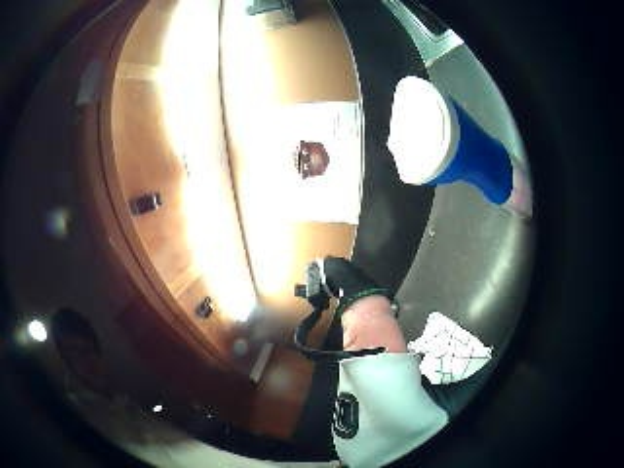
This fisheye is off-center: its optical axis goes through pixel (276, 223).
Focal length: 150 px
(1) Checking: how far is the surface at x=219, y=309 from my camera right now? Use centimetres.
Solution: That's 42.8 centimetres.
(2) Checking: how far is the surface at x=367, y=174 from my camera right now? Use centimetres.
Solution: That's 29.9 centimetres.
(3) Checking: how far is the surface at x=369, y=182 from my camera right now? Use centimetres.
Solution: That's 30.5 centimetres.
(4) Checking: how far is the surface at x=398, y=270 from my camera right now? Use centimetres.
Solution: That's 36.7 centimetres.
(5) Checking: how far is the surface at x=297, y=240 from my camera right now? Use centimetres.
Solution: That's 45.6 centimetres.
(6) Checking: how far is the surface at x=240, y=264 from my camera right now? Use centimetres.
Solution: That's 52.4 centimetres.
